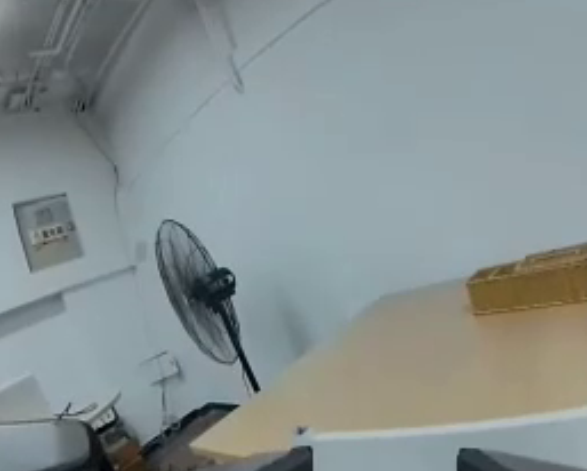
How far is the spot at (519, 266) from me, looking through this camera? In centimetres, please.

71.6 cm.

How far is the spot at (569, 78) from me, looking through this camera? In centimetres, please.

96.1 cm.

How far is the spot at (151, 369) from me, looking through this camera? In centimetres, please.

297.7 cm.

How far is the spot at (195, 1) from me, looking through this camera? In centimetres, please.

211.6 cm.

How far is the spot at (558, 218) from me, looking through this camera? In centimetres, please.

106.5 cm.

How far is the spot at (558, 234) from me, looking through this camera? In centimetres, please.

107.1 cm.

